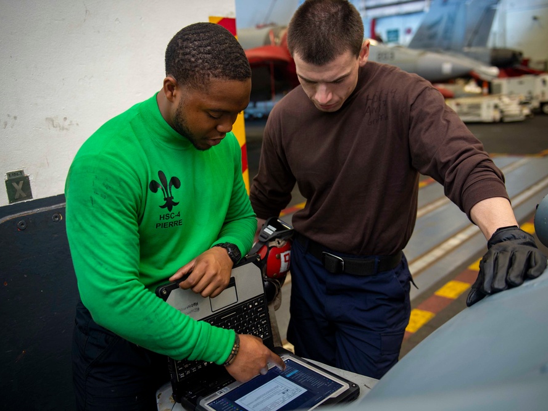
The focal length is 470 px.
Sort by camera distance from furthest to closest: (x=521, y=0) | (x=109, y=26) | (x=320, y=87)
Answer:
(x=521, y=0)
(x=109, y=26)
(x=320, y=87)

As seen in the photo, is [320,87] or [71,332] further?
[71,332]

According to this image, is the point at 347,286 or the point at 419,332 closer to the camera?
the point at 347,286

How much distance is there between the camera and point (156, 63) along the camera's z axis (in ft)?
7.16

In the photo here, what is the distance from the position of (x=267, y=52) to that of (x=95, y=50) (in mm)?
8266

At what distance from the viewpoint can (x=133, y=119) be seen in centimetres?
121

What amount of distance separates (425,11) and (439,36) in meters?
3.15

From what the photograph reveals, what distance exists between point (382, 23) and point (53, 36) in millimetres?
24024

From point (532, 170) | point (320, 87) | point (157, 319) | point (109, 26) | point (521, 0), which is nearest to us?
point (157, 319)

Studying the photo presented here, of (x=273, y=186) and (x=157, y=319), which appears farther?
(x=273, y=186)

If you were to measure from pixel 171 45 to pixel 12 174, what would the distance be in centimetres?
96

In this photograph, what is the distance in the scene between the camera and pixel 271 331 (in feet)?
4.66

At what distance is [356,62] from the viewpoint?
165cm

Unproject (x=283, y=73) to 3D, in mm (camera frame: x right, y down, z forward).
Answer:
(216, -3002, 10745)

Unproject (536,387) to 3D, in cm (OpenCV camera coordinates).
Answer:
(27, 19, 49)

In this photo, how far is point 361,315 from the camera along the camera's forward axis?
1.83 meters

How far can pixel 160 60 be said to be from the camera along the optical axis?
220cm

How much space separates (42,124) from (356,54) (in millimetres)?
1210

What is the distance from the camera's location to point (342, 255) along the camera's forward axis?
6.01 ft

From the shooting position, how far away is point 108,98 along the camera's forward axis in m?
2.02

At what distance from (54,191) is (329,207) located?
3.61 feet

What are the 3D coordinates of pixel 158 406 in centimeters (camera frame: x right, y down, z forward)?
(-30, 52, 122)

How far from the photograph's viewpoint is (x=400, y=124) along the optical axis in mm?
1668
